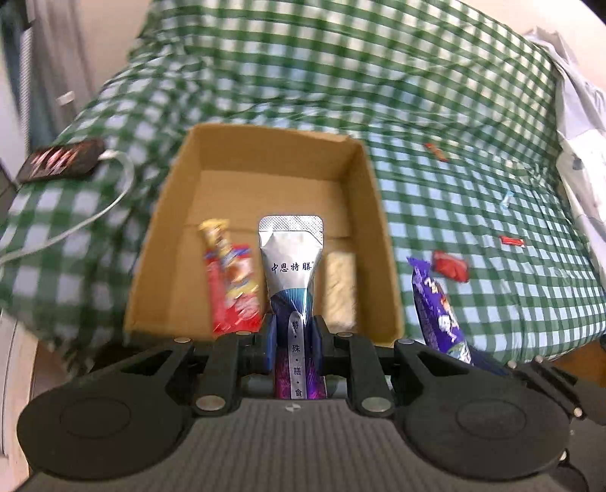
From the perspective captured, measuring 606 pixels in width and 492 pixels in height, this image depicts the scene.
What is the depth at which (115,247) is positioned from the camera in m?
0.34

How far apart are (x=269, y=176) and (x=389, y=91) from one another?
1.359ft

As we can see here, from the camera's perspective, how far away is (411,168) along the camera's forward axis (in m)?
0.60

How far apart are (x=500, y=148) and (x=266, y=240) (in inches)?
36.19

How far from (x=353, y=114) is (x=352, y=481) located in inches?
28.94

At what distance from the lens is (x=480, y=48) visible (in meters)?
0.49

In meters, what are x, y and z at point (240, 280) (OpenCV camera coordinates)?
(-0.069, 0.035, 0.356)

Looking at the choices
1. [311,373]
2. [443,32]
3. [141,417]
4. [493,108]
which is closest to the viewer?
[141,417]

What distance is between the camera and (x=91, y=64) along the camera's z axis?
0.63 m

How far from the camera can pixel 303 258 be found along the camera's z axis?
157 millimetres

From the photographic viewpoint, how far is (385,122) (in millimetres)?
653

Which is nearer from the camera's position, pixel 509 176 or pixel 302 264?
pixel 302 264

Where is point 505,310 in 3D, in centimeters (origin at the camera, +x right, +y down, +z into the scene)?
(40.6, 11.2, 42.3)

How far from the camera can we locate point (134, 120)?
15.11 inches

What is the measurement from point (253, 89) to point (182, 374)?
0.69 meters

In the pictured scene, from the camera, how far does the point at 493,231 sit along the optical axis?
0.53 meters

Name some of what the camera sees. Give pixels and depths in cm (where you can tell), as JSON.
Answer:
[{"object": "pale bar", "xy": [341, 291], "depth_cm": 35.9}, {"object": "green checked cover", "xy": [455, 95], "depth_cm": 59.1}, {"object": "white cable", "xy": [129, 176]}, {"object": "red snack pack", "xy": [237, 315], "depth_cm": 34.3}, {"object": "dark phone", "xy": [61, 161], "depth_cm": 27.8}, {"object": "open cardboard box", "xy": [265, 155], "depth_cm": 46.4}]

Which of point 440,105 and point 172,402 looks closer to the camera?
point 172,402
